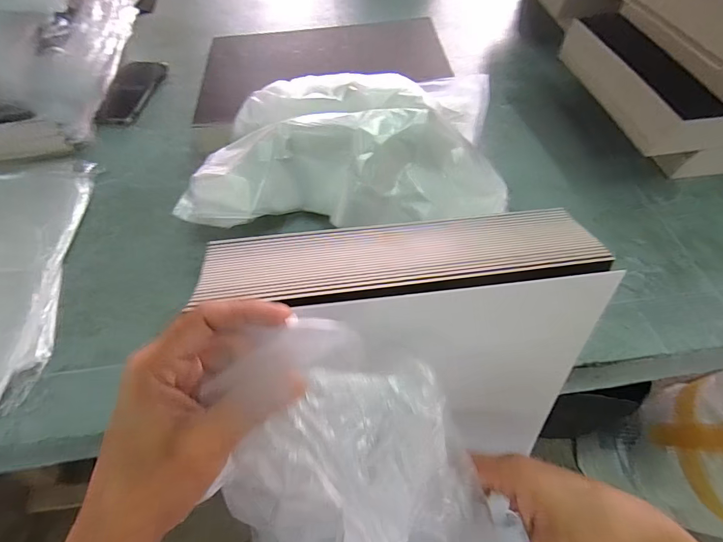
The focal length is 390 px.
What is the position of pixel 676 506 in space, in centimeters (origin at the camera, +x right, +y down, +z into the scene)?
(69.4, 51.9, 88.2)

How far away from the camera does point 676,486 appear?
87.0 centimetres

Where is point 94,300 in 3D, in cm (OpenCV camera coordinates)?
(-31.2, 3.5, 44.8)

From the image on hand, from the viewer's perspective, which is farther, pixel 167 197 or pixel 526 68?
pixel 526 68

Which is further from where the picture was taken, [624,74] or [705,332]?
[624,74]

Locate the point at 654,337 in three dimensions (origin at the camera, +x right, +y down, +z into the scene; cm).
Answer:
(30.6, 7.0, 41.4)

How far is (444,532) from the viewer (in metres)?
0.24

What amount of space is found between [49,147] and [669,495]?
1379 mm

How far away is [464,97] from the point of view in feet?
1.71

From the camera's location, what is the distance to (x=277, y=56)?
625 millimetres

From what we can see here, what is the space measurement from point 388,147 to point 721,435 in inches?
34.26

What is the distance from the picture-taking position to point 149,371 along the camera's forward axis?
0.570ft

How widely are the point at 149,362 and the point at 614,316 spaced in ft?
1.47

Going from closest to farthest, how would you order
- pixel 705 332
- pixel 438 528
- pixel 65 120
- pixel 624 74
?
pixel 438 528 < pixel 705 332 < pixel 624 74 < pixel 65 120

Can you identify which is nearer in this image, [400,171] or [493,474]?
[493,474]

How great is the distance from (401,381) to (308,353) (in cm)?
5.5

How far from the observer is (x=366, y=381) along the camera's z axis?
0.693 ft

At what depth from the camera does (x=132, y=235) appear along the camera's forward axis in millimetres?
497

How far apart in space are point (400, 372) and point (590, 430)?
3.658 feet

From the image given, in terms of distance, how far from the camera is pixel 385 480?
209 mm

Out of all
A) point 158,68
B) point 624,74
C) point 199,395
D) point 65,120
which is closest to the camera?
point 199,395

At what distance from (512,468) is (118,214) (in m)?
0.54

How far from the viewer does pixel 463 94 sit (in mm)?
519
